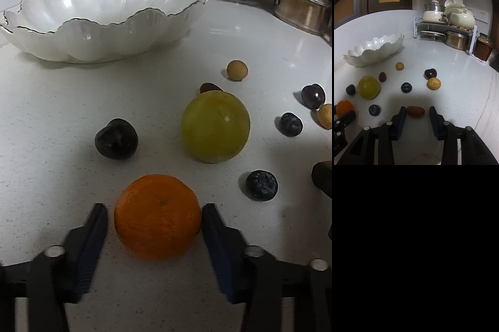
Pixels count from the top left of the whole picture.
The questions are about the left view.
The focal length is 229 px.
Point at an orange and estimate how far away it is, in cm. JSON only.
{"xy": [157, 217], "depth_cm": 9.8}
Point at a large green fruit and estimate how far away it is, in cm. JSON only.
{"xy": [215, 127], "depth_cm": 13.4}
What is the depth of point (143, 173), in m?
0.154
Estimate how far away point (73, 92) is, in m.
0.212
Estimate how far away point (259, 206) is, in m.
0.137
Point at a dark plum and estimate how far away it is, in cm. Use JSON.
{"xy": [116, 138], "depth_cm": 14.7}
